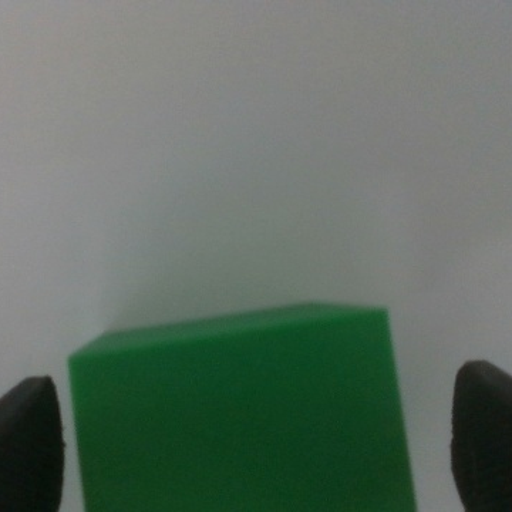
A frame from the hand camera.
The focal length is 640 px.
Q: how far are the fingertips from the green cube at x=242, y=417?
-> 0.009 m
